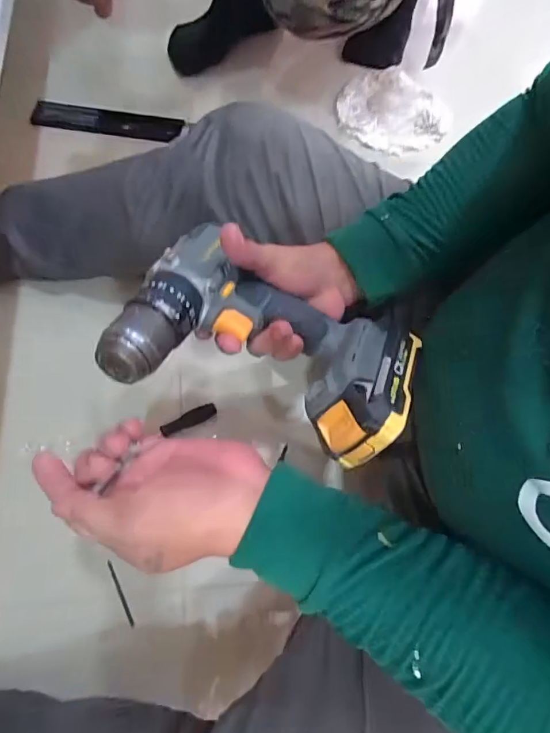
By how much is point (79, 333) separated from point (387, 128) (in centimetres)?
60.7

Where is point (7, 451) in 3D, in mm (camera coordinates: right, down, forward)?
(-360, 115, 586)

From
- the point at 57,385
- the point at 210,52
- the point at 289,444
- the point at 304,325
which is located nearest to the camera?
the point at 304,325

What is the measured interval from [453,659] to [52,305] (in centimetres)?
60.4

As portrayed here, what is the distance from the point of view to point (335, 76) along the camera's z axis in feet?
2.661

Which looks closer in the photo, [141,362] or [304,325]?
[141,362]

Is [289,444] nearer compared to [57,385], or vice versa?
[289,444]

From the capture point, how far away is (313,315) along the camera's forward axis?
1.218ft

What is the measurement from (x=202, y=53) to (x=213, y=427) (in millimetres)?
716

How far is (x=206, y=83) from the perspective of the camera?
0.823 metres

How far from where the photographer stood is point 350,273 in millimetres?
393

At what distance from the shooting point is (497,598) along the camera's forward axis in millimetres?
256

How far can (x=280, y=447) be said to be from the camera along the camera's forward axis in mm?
560

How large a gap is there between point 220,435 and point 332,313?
0.254m

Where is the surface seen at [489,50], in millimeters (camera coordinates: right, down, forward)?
(510, -750, 1033)

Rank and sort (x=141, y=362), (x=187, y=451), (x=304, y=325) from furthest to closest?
(x=304, y=325)
(x=187, y=451)
(x=141, y=362)

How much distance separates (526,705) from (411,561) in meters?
0.085

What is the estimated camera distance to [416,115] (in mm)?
749

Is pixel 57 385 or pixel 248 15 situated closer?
pixel 57 385

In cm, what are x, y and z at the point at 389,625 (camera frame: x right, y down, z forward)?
(6.7, 15.1, 25.4)

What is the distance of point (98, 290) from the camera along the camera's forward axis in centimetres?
62.9

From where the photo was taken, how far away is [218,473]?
276mm

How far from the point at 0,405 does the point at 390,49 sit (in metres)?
0.963
